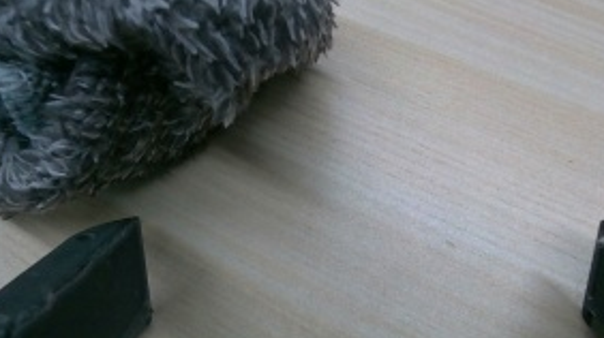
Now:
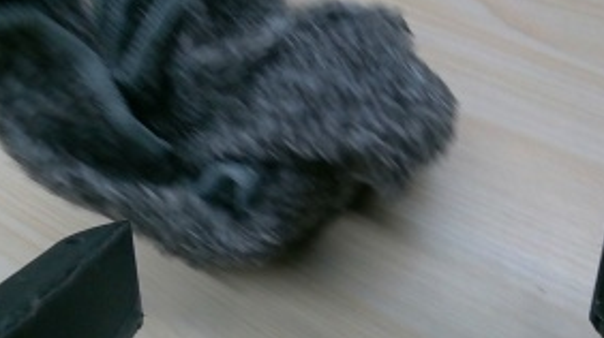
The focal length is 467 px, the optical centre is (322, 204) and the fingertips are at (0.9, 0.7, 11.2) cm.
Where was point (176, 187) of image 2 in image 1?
out of view
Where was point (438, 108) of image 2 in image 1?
out of view
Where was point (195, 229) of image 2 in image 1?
out of view
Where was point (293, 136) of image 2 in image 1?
[56, 10]
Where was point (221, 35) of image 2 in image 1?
out of view
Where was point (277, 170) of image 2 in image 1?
[70, 73]
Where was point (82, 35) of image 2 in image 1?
out of view
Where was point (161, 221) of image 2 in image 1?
out of view
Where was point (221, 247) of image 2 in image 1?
out of view
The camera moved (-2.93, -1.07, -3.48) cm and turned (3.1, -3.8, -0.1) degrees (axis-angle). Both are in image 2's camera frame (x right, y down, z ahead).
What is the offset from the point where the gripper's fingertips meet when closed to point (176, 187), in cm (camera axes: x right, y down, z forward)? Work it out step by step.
Match in image 1: out of view, so can't triangulate
Depth ≈ 12.7 cm
Right of the camera = (x - centre x) · depth / focal length = (176 - 322) · 12.7 / 467 = -4.0 cm
Down from the camera = (y - centre y) · depth / focal length = (187 - 204) · 12.7 / 467 = -0.5 cm
From the fingertips = (right, down, depth) - fingertips = (-4.0, -0.5, 12.7) - (0.9, 0.7, 11.2) = (-4.9, -1.2, 1.5) cm
If I closed now, would that point be between the fingertips? no
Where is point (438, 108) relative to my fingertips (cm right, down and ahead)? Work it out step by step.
Match in image 1: out of view, so can't triangulate
Depth ≈ 11.9 cm
Right of the camera = (x - centre x) · depth / focal length = (438 - 322) · 11.9 / 467 = 3.0 cm
Down from the camera = (y - centre y) · depth / focal length = (108 - 204) · 11.9 / 467 = -2.4 cm
From the fingertips = (right, down, depth) - fingertips = (3.0, -2.4, 11.9) - (0.9, 0.7, 11.2) = (2.1, -3.1, 0.7) cm
If I closed now, would that point be between the fingertips? no
